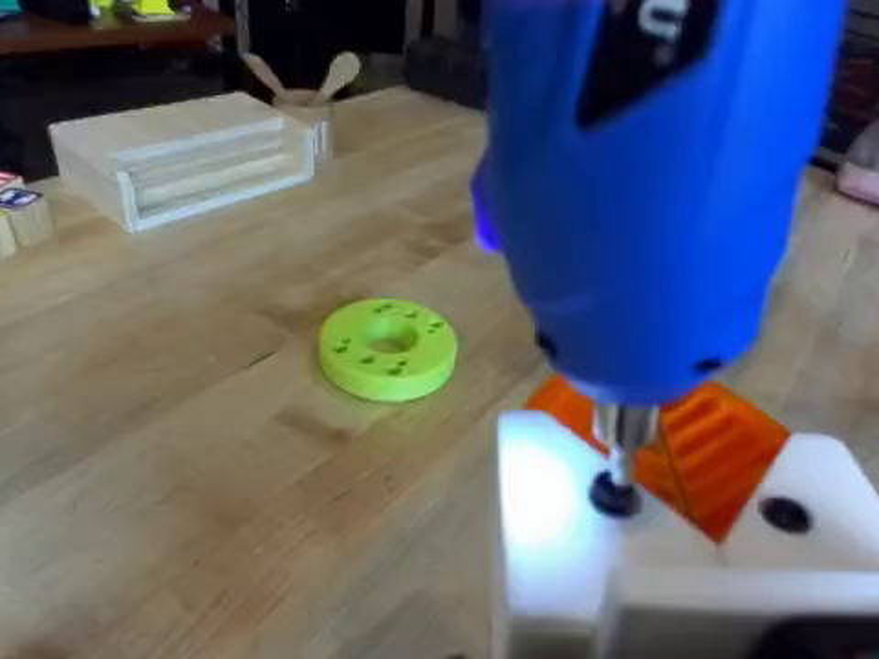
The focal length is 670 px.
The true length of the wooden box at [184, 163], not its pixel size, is 22.1cm.
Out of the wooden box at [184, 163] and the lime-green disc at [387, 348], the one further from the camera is the wooden box.
